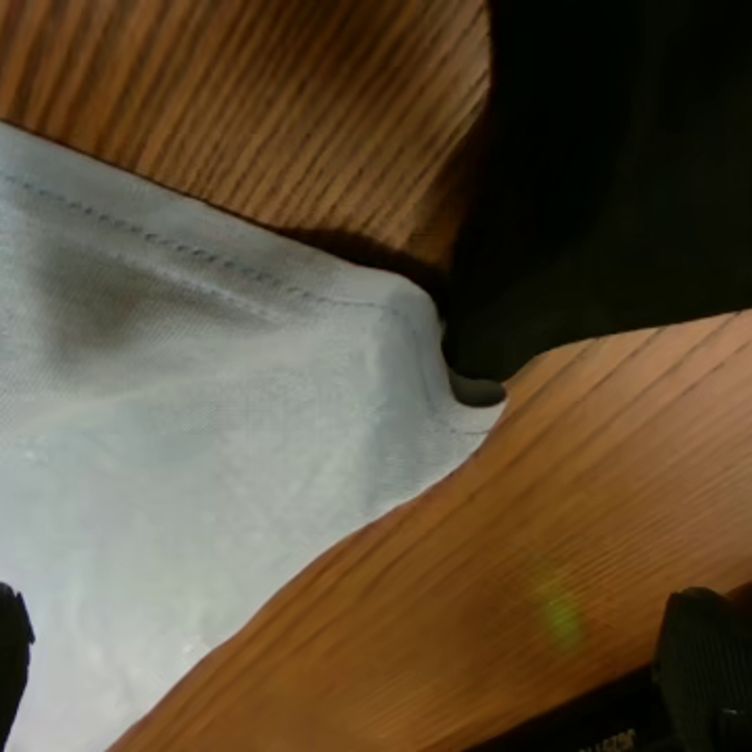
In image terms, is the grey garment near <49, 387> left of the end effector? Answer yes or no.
Yes.
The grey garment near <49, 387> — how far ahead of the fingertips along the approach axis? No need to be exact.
Looks like 0.06 meters.
